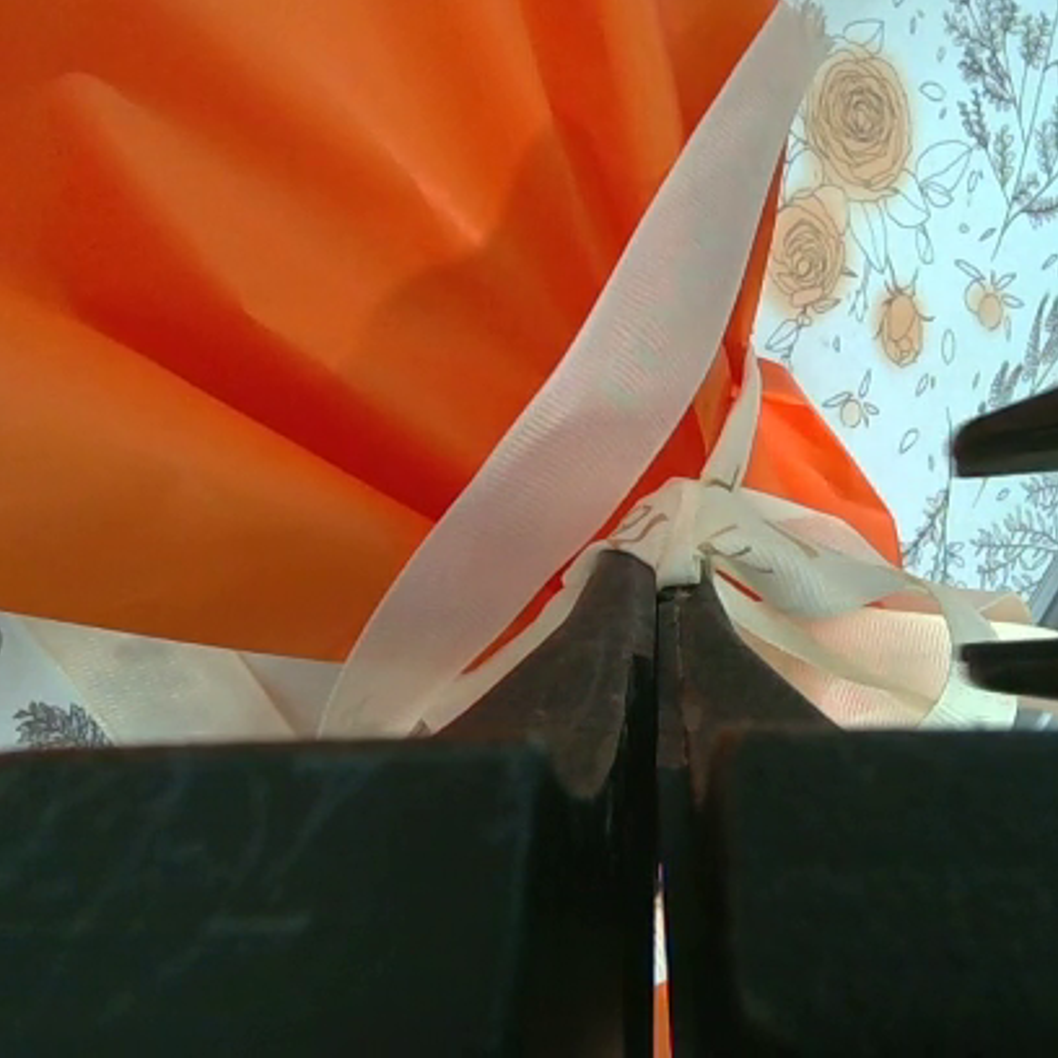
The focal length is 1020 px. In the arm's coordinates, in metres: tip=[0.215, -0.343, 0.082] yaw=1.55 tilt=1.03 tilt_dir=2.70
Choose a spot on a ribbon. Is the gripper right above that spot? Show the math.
Ribbon: at (634, 382)
Spot straight below the gripper: (657, 565)
Error right in the image ~ -0.007 m
Error up in the image ~ 0.027 m
Image right, in the arm's axes = (cos(yaw), sin(yaw)) = (cos(1.55), sin(1.55)) = (0.021, 1.000)
Image up, in the arm's axes = (-sin(yaw), cos(yaw)) = (-1.000, 0.021)
Move = error right * image right + error up * image up = -0.007 * (0.021, 1.000) + 0.027 * (-1.000, 0.021) = (-0.027, -0.006) m
Target = tip + move = (0.215, -0.343) + (-0.027, -0.006) = (0.188, -0.349) m
Distance to move = sqrt((-0.027)**2 + (-0.006)**2) = 0.028 m
Lined up (within 0.02 m)? 0.028 >= 0.02, so no
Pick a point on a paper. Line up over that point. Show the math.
Paper: at (216, 151)
Spot straight below the gripper: (657, 565)
Error right in the image ~ -0.057 m
Error up in the image ~ 0.059 m
Image right, in the arm's axes = (cos(yaw), sin(yaw)) = (cos(1.55), sin(1.55)) = (0.021, 1.000)
Image up, in the arm's axes = (-sin(yaw), cos(yaw)) = (-1.000, 0.021)
Move = error right * image right + error up * image up = -0.057 * (0.021, 1.000) + 0.059 * (-1.000, 0.021) = (-0.060, -0.056) m
Target = tip + move = (0.215, -0.343) + (-0.060, -0.056) = (0.155, -0.399) m
Distance to move = sqrt((-0.060)**2 + (-0.056)**2) = 0.082 m
Lined up to begin with (within 0.02 m)? 0.082 >= 0.02, so no
